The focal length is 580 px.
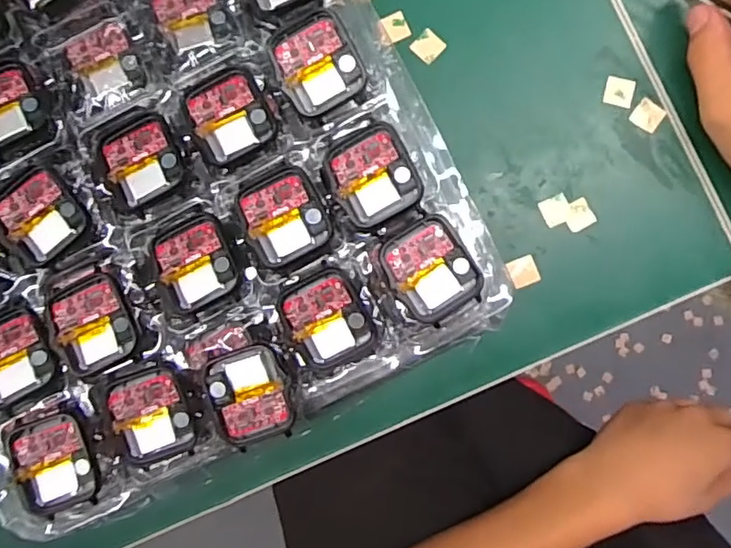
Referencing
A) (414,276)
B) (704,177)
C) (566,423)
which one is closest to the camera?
(414,276)

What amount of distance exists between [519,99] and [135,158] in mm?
208

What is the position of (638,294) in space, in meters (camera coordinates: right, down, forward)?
(0.152, 0.012, 0.322)

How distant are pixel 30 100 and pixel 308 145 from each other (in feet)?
0.44

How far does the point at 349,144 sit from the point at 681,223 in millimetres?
190

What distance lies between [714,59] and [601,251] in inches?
4.38

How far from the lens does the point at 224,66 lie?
0.28 metres

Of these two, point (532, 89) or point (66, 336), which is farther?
point (532, 89)

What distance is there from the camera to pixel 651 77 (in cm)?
32.2

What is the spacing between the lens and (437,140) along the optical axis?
0.880 feet

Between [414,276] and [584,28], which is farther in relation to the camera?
[584,28]

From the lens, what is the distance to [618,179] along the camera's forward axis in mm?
320

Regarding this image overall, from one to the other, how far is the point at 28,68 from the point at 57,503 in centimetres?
20.7

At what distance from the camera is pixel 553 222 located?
0.32m

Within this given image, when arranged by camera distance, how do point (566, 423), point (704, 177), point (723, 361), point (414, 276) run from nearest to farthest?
point (414, 276)
point (704, 177)
point (566, 423)
point (723, 361)

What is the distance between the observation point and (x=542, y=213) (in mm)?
320

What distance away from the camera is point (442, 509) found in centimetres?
43.9

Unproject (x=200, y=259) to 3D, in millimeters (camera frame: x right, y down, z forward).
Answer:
(-78, -7, 273)

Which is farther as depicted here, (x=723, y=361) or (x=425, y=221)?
(x=723, y=361)

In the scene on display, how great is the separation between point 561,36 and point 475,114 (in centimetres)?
6.7

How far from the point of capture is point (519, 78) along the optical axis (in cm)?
32.9

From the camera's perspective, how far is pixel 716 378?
1.00 m

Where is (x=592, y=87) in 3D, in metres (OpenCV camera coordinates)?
(0.128, -0.105, 0.324)
